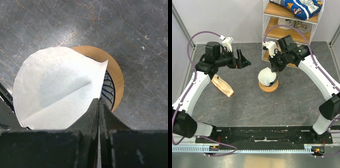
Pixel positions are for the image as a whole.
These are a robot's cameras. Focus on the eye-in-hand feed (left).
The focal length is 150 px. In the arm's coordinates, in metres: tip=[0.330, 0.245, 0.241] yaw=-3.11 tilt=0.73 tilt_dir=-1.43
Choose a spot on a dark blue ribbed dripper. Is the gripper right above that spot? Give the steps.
Dark blue ribbed dripper: at (108, 89)
Going straight down, the gripper lands at: (101, 94)
Error right in the picture ≈ 0.007 m
Error up in the picture ≈ 0.006 m
Picture right, in the arm's axes = (cos(yaw), sin(yaw)) = (cos(-3.11), sin(-3.11)) = (-1.000, -0.032)
Picture up, in the arm's axes = (-sin(yaw), cos(yaw)) = (0.032, -1.000)
Move = error right × picture right + error up × picture up = 0.007 × (-1.000, -0.032) + 0.006 × (0.032, -1.000) = (-0.007, -0.006) m
New position = tip + move = (0.330, 0.245) + (-0.007, -0.006) = (0.323, 0.239) m
Length of the move = √((-0.007)² + (-0.006)²) = 0.009 m
Lined up (within 0.02 m)? 0.009 < 0.02, so yes
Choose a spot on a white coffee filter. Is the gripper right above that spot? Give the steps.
White coffee filter: at (55, 84)
Going straight down, the gripper lands at: (101, 94)
Error right in the picture ≈ -0.047 m
Error up in the picture ≈ 0.016 m
Picture right, in the arm's axes = (cos(yaw), sin(yaw)) = (cos(-3.11), sin(-3.11)) = (-1.000, -0.032)
Picture up, in the arm's axes = (-sin(yaw), cos(yaw)) = (0.032, -1.000)
Move = error right × picture right + error up × picture up = -0.047 × (-1.000, -0.032) + 0.016 × (0.032, -1.000) = (0.048, -0.014) m
New position = tip + move = (0.330, 0.245) + (0.048, -0.014) = (0.378, 0.231) m
Length of the move = √(0.048² + (-0.014)²) = 0.050 m
Lined up (within 0.02 m)? 0.050 ≥ 0.02, so no
